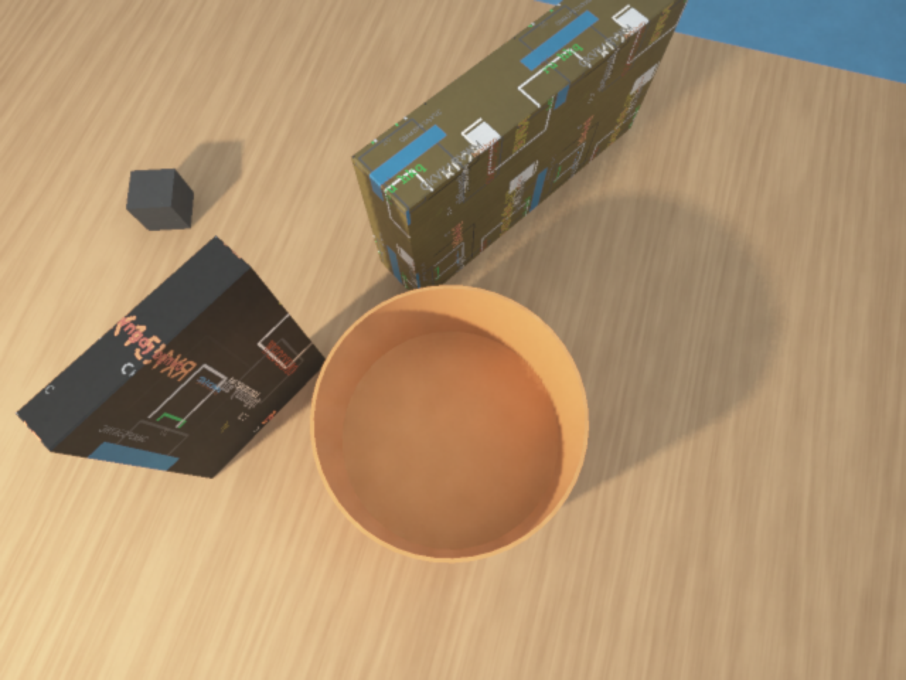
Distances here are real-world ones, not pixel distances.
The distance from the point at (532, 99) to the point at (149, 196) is 26.1 cm.
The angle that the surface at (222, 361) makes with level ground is 90°.
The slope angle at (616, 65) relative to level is 90°.
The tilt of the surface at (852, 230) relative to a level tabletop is 0°.
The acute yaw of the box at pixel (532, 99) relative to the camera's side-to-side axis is 42°.
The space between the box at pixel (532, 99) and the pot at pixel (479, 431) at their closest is 2.1 cm.
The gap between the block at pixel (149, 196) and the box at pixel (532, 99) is 14.0 cm.
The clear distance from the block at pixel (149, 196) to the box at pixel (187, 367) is 12.3 cm.
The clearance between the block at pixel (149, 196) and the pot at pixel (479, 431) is 16.7 cm.
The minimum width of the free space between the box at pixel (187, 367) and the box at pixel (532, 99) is 7.2 cm.
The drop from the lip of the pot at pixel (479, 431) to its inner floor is 7.2 cm.
